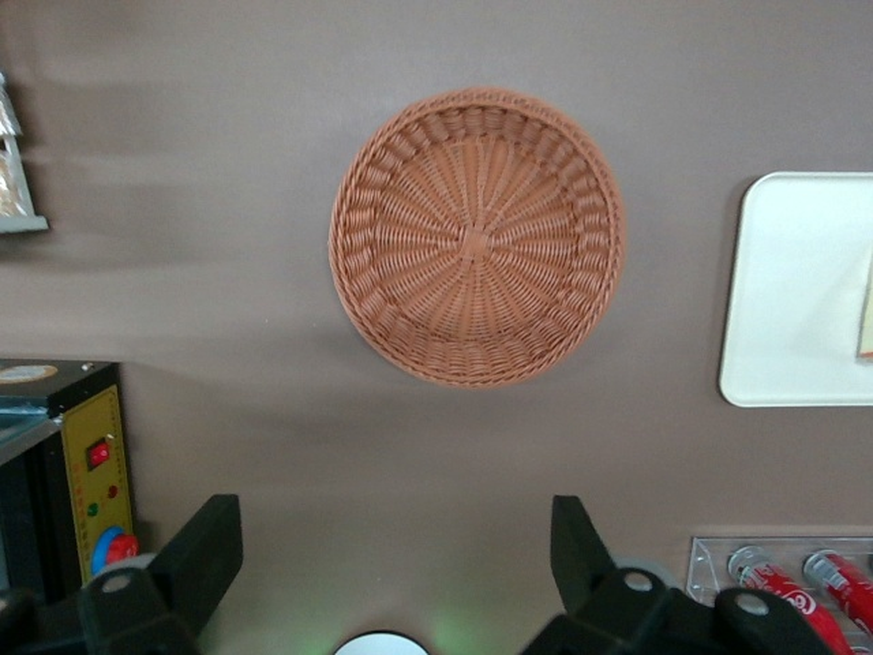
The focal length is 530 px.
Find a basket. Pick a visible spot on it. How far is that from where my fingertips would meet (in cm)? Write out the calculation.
Where the fingertips would meet: at (400, 504), depth ≈ 16.3 cm
Basket: at (478, 225), depth ≈ 56.0 cm
Ahead = object depth − fingertip depth = 56.0 − 16.3 = 39.7 cm
Right of the fingertips ≈ 5.2 cm
Down from the fingertips ≈ -16.7 cm
Distance = √(ahead² + right² + down²) = √(39.7² + 5.2² + (-16.7)²) = 43.4 cm
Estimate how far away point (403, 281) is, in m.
0.572
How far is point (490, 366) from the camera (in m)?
0.567
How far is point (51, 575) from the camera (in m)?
0.512
